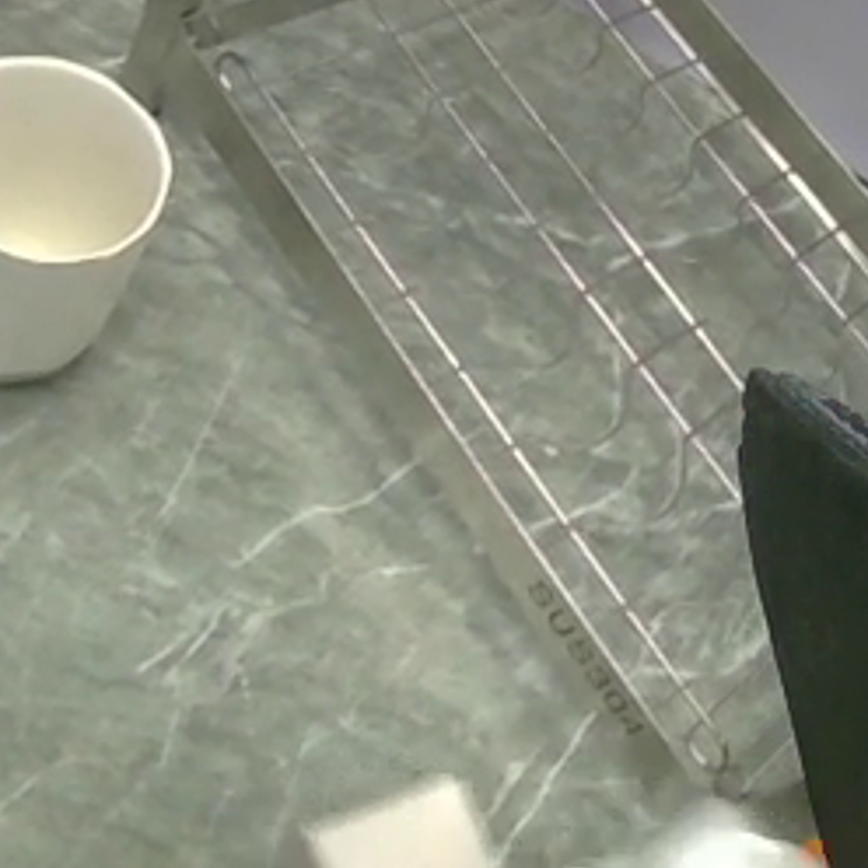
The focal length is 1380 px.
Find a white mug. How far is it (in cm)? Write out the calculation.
Position in the image: (33, 155)
Edges: (11, 57), (59, 369)
Size in the image = √((59 − 11)² + (369 − 57)²) = 316 px
Physical size ≈ 11.6 cm
Depth = focal length × physical size / size in the image = 1380 × 11.6 / 316 = 50.7 cm
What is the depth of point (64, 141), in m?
0.488
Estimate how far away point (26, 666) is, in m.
0.473
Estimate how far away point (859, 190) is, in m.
0.682
